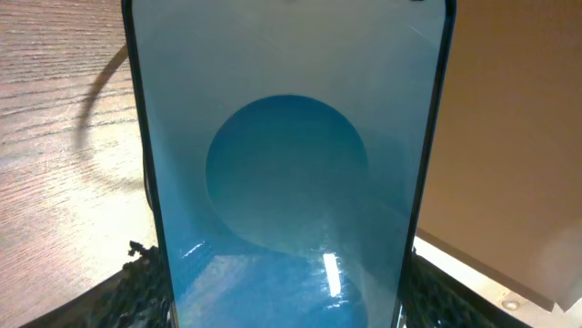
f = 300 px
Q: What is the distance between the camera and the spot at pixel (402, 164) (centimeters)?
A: Approx. 8.2 cm
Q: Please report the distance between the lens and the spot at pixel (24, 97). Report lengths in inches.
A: Approx. 5.3 in
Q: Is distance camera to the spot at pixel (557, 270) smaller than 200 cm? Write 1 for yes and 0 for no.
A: 1
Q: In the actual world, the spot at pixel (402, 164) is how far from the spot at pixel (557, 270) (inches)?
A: Approx. 41.2 in
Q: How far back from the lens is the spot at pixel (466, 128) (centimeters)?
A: Approx. 80.5 cm
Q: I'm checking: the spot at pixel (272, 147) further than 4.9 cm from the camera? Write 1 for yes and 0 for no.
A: 1
